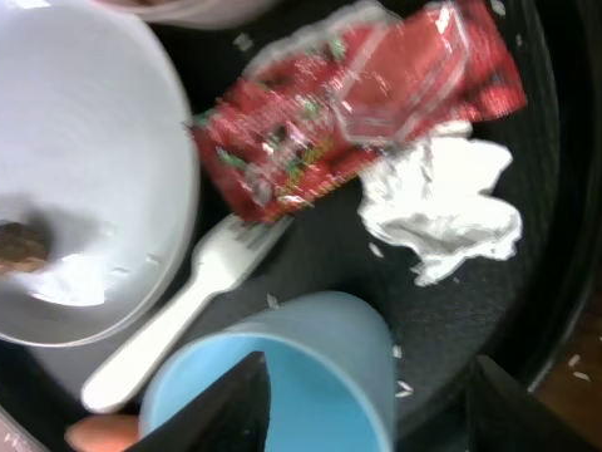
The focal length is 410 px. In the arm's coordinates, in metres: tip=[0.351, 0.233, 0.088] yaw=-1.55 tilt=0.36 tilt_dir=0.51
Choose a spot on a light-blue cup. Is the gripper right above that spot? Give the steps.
Light-blue cup: pixel (321, 338)
Spot straight below the gripper: (398, 278)
Error right in the image ≈ -0.016 m
Error up in the image ≈ -0.002 m
Image right, in the arm's axes = (cos(yaw), sin(yaw)) = (cos(-1.55), sin(-1.55)) = (0.021, -1.000)
Image up, in the arm's axes = (-sin(yaw), cos(yaw)) = (1.000, 0.021)
Move = error right × image right + error up × image up = -0.016 × (0.021, -1.000) + (-0.002) × (1.000, 0.021) = (-0.002, 0.016) m
Target = tip + move = (0.351, 0.233) + (-0.002, 0.016) = (0.349, 0.249) m
Length of the move = √((-0.002)² + 0.016²) = 0.016 m
Lined up (within 0.02 m)? 0.016 < 0.02, so yes
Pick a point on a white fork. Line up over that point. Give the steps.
White fork: pixel (235, 245)
Spot straight below the gripper: (398, 278)
Error right in the image ≈ -0.077 m
Error up in the image ≈ 0.014 m
Image right, in the arm's axes = (cos(yaw), sin(yaw)) = (cos(-1.55), sin(-1.55)) = (0.021, -1.000)
Image up, in the arm's axes = (-sin(yaw), cos(yaw)) = (1.000, 0.021)
Move = error right × image right + error up × image up = -0.077 × (0.021, -1.000) + 0.014 × (1.000, 0.021) = (0.012, 0.077) m
Target = tip + move = (0.351, 0.233) + (0.012, 0.077) = (0.363, 0.310) m
Length of the move = √(0.012² + 0.077²) = 0.078 m
Lined up before moving (within 0.02 m)? 0.078 ≥ 0.02, so no
